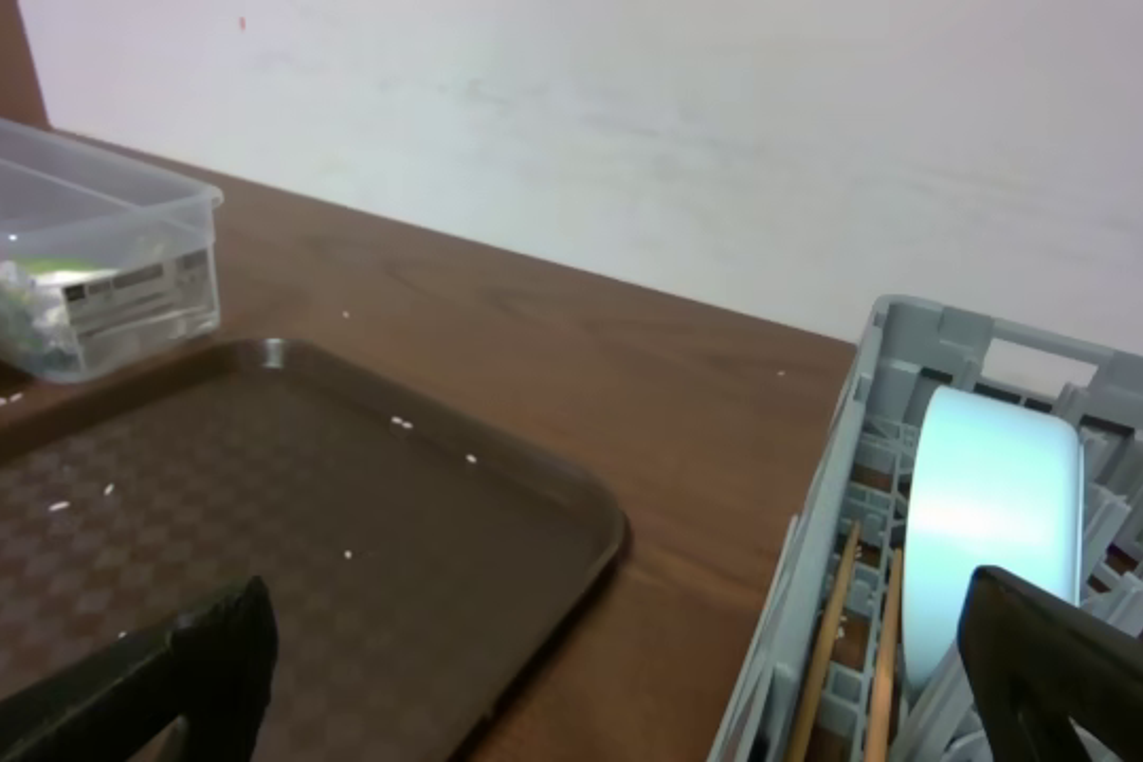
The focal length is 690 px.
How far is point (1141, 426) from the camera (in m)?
0.400
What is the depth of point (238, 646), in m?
0.086
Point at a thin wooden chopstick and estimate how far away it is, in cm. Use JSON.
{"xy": [841, 589], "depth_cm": 31.8}
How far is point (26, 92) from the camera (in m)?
0.844
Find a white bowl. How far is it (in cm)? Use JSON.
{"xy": [995, 490], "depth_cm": 22.5}
